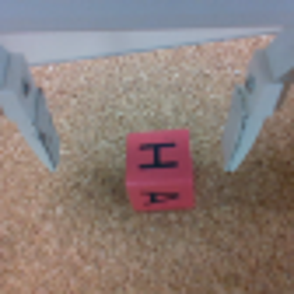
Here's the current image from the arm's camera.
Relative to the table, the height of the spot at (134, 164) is 3.5 cm.
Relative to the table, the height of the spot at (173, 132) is 3.4 cm.
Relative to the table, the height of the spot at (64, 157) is 0.0 cm.
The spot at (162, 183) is 3.5 cm above the table.
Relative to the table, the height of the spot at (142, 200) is 1.6 cm.
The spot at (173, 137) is 3.5 cm above the table.
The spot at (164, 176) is 3.5 cm above the table.
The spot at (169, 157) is 3.5 cm above the table.
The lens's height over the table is 20.1 cm.
